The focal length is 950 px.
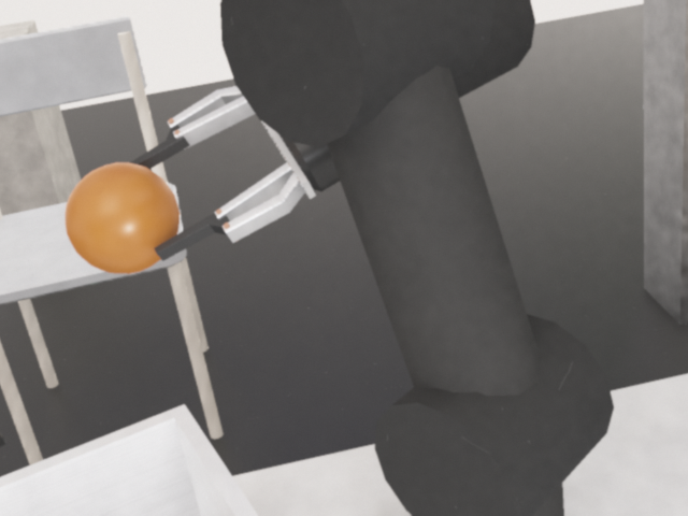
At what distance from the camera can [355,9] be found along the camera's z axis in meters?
0.424

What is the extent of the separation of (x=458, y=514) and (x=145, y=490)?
8.33 inches

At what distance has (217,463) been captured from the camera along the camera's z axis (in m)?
0.558

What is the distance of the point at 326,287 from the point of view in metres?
2.643

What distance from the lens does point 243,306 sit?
2.613 m

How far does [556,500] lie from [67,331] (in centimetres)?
226.2

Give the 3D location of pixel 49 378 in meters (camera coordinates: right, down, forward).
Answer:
(-0.729, 0.300, 2.370)

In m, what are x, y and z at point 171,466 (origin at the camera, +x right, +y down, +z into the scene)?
(-0.112, 0.135, 0.618)

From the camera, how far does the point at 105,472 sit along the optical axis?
0.598 meters

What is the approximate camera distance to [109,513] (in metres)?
0.609

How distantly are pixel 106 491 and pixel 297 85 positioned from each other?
0.298 metres

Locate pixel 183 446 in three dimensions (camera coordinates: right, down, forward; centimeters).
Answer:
(-10.3, 12.1, 61.2)

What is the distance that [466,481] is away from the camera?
0.509 m

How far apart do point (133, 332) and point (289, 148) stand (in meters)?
1.980

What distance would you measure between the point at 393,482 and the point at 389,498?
0.217 m

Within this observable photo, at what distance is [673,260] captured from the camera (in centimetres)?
218.3

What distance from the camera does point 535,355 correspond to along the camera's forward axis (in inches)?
20.85

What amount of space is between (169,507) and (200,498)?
0.086ft
